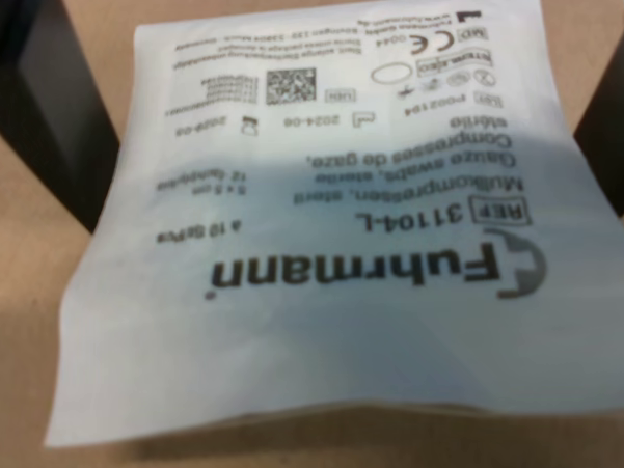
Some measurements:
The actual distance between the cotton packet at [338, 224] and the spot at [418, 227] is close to 1.0 centimeters.
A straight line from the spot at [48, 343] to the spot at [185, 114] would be 4.8 centimeters long.
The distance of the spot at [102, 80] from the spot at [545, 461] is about 12.3 centimeters.
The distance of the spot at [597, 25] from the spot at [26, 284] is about 13.1 centimeters.
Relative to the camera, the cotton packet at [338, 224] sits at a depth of 8.3 centimeters.
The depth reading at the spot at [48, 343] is 11.2 centimeters.
